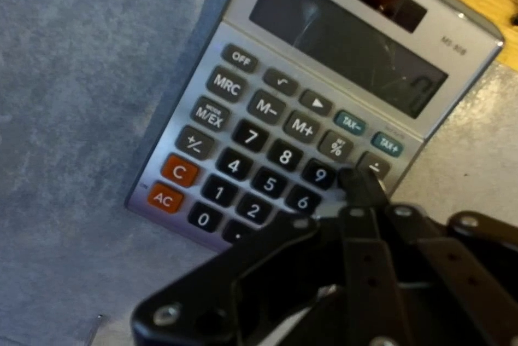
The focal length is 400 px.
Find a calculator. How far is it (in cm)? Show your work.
Position in the image: (348, 52)
Edges: (203, 48), (408, 169)
Span in pixels = √((408 - 203)² + (169 - 48)²) = 238 px
True span ≈ 10.3 cm
Depth = focal length · true span / span in pixels = 400 · 10.3 / 238 = 17.3 cm
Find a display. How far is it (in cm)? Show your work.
Position in the image: (309, 22)
Edges: (331, 69), (362, 20)
Span in pixels = √((362 - 331)² + (69 - 20)²) = 58 px
True span ≈ 2.3 cm
Depth = focal length · true span / span in pixels = 400 · 2.3 / 58 = 15.9 cm
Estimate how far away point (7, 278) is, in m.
0.19
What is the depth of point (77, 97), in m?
0.18
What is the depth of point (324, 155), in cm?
17.7
